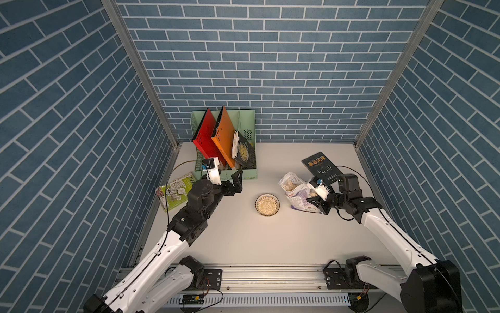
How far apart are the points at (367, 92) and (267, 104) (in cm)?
52.8
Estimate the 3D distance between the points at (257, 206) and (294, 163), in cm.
37.5
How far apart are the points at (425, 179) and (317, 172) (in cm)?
46.0
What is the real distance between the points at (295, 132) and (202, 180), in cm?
80.4
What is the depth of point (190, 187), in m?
0.992
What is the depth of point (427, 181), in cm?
76.2
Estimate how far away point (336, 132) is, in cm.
121.6
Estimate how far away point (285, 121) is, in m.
1.134
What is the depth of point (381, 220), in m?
0.531
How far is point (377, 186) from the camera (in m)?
1.088
